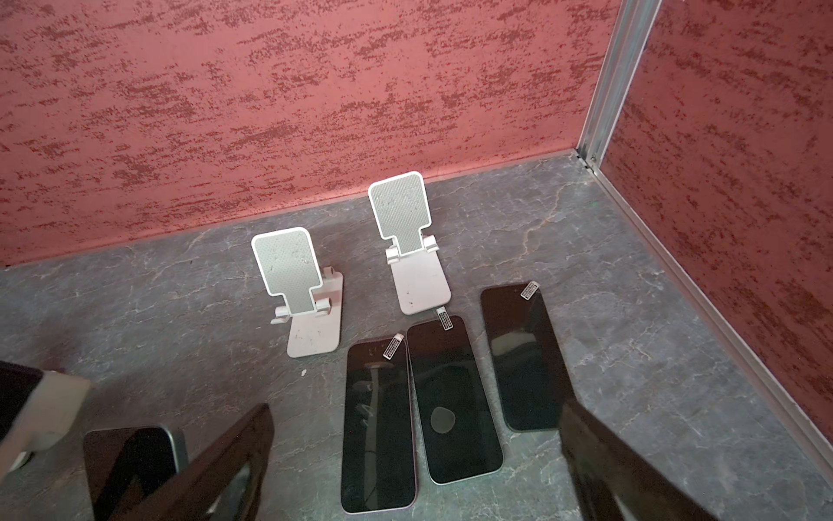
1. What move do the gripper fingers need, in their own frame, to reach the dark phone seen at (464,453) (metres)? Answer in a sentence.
The move is 0.048 m right, 0.188 m down and 0.106 m forward.
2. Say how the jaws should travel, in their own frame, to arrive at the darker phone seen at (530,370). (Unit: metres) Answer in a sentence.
In the end effector's own frame, reaching the darker phone seen at (530,370) takes a move of 0.124 m right, 0.150 m down and 0.164 m forward.
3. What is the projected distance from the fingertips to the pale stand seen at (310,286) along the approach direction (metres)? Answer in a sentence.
It's 0.225 m.
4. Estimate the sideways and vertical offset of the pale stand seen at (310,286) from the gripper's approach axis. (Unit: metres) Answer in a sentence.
The in-plane displacement from the gripper axis to the pale stand seen at (310,286) amounts to 0.119 m left and 0.093 m down.
